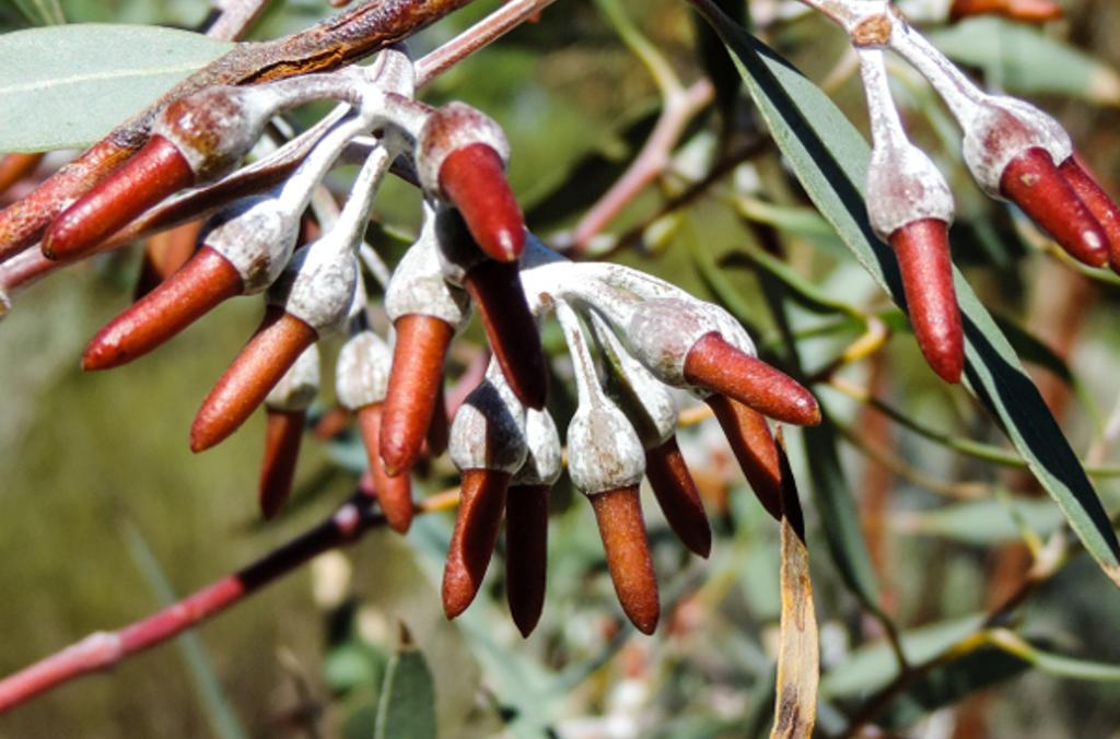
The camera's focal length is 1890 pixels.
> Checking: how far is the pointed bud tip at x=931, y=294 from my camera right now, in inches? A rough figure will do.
7 in
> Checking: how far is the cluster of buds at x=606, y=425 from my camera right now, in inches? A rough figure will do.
7 in
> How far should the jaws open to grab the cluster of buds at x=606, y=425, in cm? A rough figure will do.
4 cm
